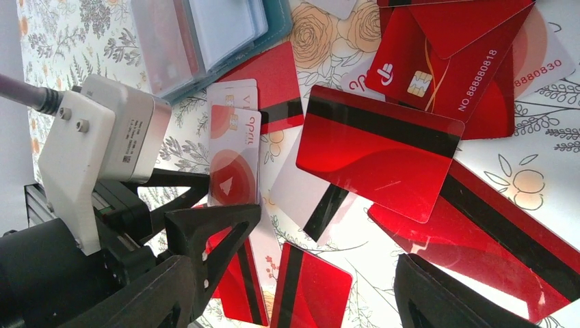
Query: Tell me the distance from the viewpoint to the teal-blue card holder near x=205, y=41. [centimetres] Return JSON.
Result: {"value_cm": 21.1}
Query: Give me the depth of the glossy red black-striped cards near x=379, y=147. [centimetres] Return JSON.
Result: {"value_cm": 15.8}
Query: How far is the surface at x=308, y=266 from where the picture was taken, in centimetres? Return JSON.
Result: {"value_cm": 19.9}
Query: The surface at x=305, y=303 or the surface at x=438, y=203: which one is nearer the camera? Return JSON.
Result: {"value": "surface at x=438, y=203"}
